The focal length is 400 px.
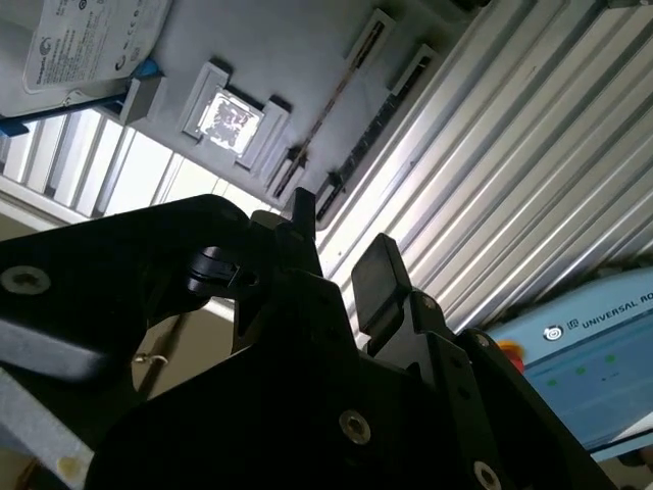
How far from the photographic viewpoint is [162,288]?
0.294 ft

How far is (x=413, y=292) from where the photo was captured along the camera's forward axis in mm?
121

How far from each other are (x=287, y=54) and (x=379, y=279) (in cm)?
20.1

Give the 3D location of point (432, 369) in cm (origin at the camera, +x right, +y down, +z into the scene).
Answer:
(2.3, 2.7, 8.6)

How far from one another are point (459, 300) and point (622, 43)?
23.0cm

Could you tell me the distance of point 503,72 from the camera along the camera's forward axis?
0.284 m

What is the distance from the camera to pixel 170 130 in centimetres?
29.7

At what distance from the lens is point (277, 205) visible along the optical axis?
12.86 inches

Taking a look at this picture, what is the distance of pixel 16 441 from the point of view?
0.202 feet

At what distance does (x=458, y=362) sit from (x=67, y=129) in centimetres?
33.4

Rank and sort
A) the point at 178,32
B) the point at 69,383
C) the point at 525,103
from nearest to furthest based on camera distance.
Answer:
the point at 69,383 < the point at 178,32 < the point at 525,103

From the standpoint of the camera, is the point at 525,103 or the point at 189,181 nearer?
the point at 525,103

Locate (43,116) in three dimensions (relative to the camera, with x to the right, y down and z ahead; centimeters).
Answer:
(-14.0, -6.3, 19.8)

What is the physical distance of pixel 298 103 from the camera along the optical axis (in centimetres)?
28.7

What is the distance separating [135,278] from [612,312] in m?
0.390

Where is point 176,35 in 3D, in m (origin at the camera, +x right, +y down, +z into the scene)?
(-0.100, -0.140, 0.267)

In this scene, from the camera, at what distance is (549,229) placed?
34.1 centimetres

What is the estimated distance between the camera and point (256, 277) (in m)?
0.102

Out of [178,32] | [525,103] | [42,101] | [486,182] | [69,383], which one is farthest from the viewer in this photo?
[486,182]

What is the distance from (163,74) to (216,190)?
0.093m

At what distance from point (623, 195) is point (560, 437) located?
32.3cm

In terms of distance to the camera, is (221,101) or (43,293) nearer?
(43,293)

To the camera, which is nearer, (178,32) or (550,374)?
(178,32)
